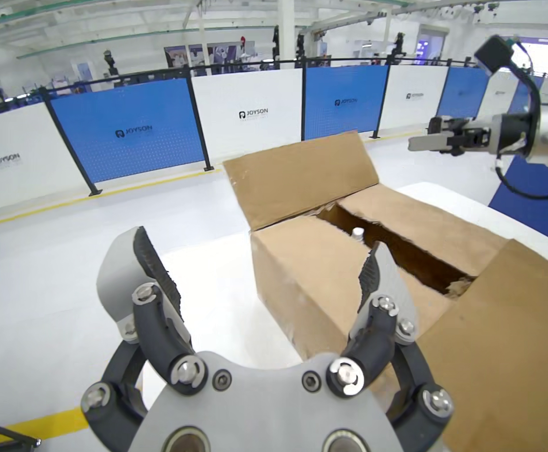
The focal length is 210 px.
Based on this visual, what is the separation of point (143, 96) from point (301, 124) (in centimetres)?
205.3

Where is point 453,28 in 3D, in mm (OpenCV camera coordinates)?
(3918, -4301, 4343)

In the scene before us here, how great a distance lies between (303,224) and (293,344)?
0.19 m

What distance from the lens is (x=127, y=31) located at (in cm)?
332.0

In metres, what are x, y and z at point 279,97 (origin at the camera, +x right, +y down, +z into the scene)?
(0.080, -1.714, 2.859)

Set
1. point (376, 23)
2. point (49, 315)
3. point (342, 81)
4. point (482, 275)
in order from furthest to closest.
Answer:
point (376, 23) → point (342, 81) → point (49, 315) → point (482, 275)

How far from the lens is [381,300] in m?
0.09

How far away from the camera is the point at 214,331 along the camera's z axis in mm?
355

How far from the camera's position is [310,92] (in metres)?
2.91

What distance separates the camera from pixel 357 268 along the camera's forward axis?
26.0 centimetres

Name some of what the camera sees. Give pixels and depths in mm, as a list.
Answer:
- pale floor (56, 269): 1420 mm

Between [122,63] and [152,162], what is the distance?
2.42 m

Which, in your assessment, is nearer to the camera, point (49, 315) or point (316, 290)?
point (316, 290)

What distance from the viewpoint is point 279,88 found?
279.5cm

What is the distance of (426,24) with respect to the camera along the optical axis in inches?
176.82

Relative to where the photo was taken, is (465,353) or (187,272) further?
(187,272)

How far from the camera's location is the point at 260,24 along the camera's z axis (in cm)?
413.2

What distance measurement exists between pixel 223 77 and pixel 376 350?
3082 millimetres
